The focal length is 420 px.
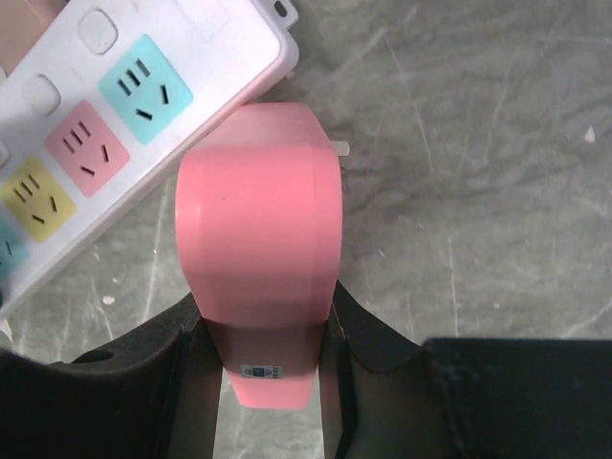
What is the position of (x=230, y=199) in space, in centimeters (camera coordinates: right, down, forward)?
(-1.5, -0.6, 8.2)

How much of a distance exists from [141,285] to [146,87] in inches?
4.74

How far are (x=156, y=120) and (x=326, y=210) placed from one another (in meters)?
0.13

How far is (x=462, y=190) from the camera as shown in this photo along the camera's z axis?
0.648ft

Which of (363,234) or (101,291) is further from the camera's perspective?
(101,291)

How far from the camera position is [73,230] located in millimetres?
204

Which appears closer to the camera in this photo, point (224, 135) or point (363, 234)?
point (224, 135)

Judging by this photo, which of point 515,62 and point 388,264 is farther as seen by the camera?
point 388,264

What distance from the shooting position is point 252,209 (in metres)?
0.08

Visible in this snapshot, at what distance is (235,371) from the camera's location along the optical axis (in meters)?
0.13

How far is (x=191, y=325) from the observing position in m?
0.09

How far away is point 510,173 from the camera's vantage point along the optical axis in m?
0.19

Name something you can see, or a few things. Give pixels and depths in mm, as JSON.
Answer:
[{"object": "pink plug", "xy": [259, 220], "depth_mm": 83}]

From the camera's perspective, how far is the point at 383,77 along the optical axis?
0.617 feet

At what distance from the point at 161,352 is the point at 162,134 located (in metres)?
0.13

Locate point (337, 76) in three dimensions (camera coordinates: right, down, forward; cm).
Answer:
(1.4, -7.0, 19.1)

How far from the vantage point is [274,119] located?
0.381 feet
